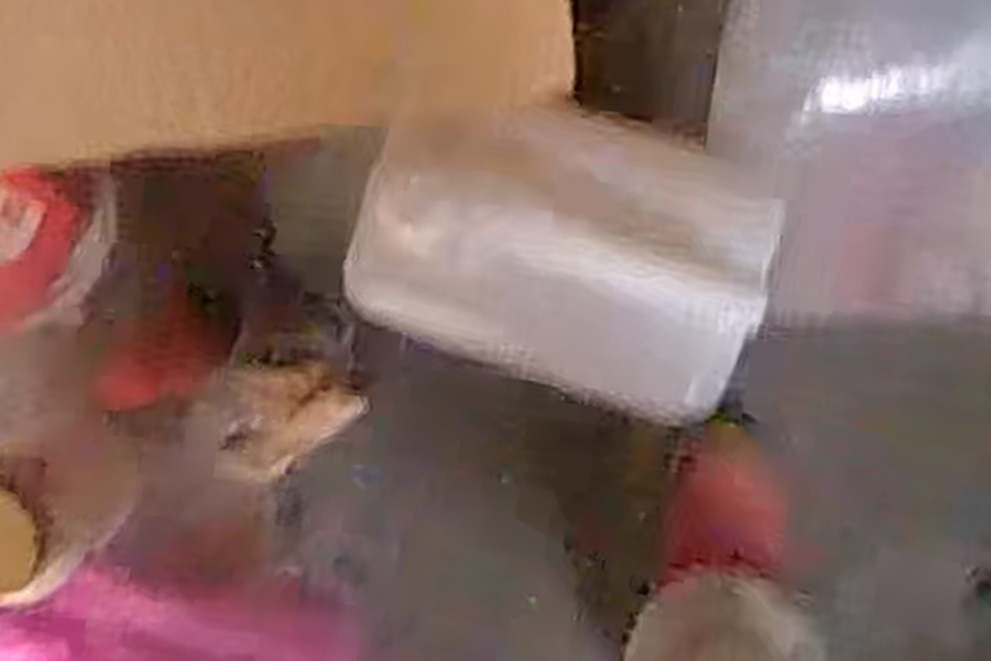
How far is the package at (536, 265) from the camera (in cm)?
80.9
